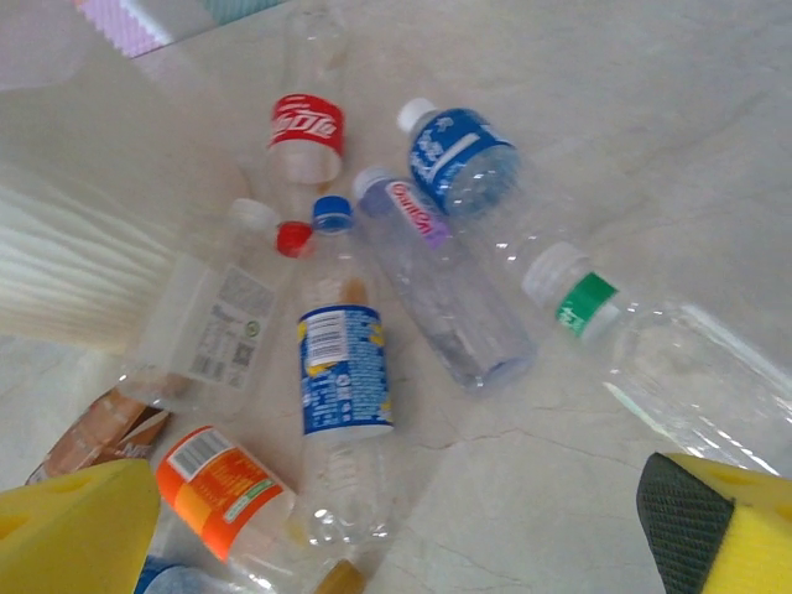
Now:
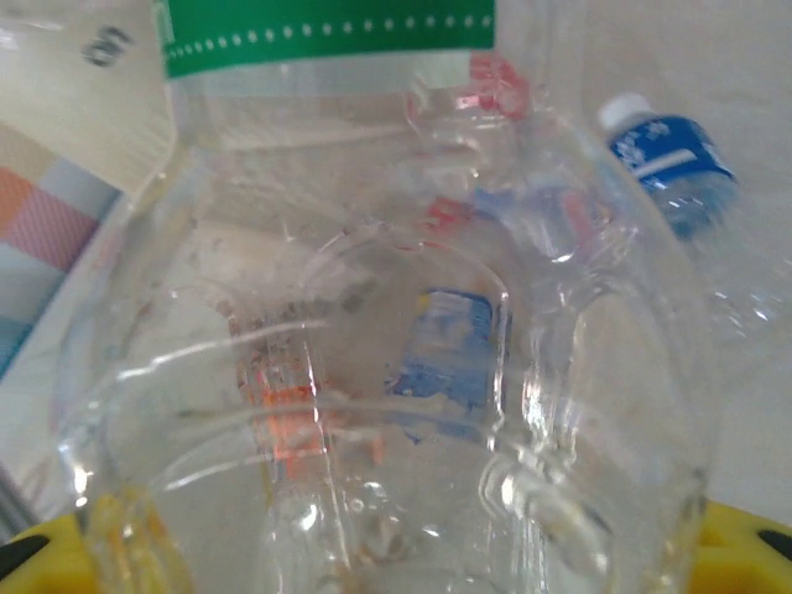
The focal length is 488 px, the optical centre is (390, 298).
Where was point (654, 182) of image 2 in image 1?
[455, 164]
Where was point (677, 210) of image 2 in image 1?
[480, 182]
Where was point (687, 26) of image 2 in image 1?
[441, 35]
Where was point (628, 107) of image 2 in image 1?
[418, 110]
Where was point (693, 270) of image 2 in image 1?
[509, 225]
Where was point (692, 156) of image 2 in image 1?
[476, 137]
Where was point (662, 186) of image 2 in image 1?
[464, 165]
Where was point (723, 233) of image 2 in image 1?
[520, 190]
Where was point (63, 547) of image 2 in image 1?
on the gripper
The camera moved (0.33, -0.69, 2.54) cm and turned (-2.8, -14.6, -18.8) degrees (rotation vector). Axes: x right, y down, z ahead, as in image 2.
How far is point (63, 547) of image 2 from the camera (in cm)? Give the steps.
Match in image 1: it moves with the camera, so can't triangulate
Depth ≈ 6.0 cm
